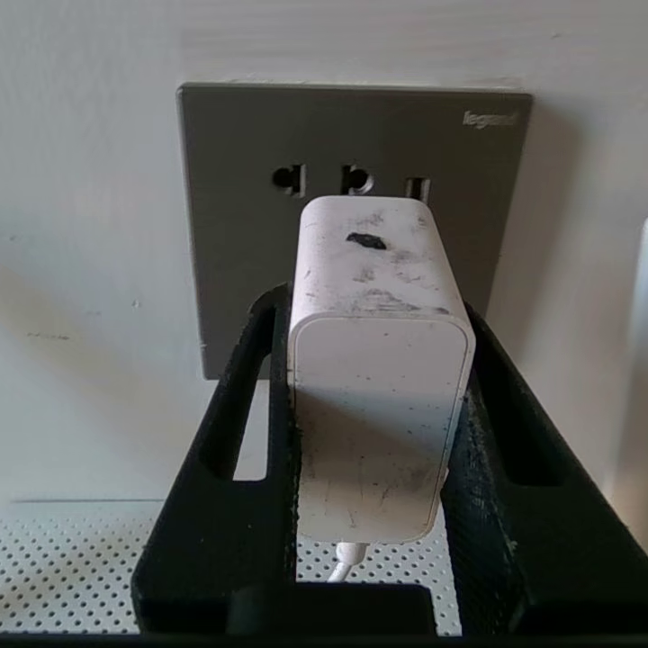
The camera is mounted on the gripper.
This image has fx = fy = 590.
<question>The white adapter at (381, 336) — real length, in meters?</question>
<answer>I'd say 0.071 meters.</answer>
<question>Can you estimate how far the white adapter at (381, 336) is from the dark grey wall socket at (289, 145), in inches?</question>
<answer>3.1 inches or so.</answer>
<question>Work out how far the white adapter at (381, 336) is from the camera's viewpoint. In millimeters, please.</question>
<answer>About 92 millimeters.</answer>
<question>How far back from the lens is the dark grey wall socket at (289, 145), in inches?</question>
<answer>About 5.9 inches.</answer>
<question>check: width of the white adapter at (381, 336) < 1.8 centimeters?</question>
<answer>no</answer>
